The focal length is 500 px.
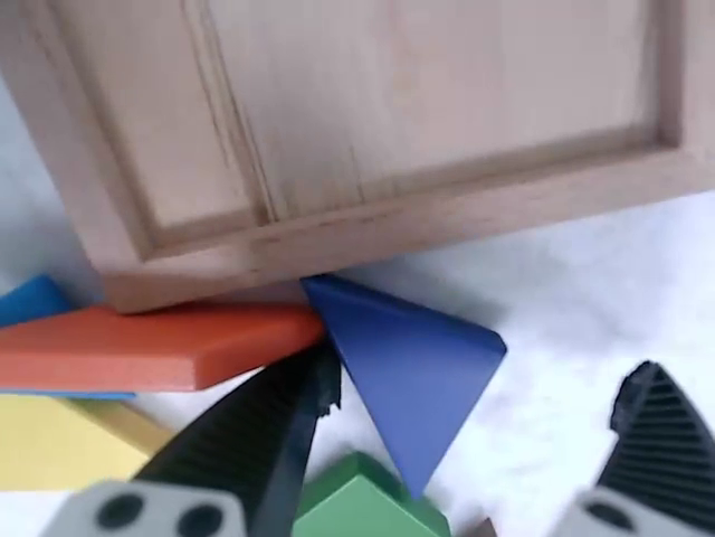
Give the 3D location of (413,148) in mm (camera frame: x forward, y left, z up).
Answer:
(98, -9, 24)

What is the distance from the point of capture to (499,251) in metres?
0.108

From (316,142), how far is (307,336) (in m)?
0.041

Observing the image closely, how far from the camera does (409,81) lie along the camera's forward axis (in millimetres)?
93

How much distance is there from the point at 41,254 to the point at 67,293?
10mm

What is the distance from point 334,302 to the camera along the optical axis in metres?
0.109

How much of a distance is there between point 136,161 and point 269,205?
0.026m

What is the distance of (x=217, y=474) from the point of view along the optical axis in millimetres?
84

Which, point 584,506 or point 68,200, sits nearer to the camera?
point 584,506

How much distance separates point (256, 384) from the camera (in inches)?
4.14

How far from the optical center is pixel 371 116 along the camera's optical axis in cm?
9.6

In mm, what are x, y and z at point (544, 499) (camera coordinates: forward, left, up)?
(139, -48, -63)

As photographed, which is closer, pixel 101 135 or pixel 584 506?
pixel 584 506

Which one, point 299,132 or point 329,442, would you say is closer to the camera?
point 299,132

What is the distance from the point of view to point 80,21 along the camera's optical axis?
8.7cm

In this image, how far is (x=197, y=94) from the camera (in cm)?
9.3

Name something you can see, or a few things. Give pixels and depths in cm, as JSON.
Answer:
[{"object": "dark blue triangle", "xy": [408, 364], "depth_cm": 11.6}]
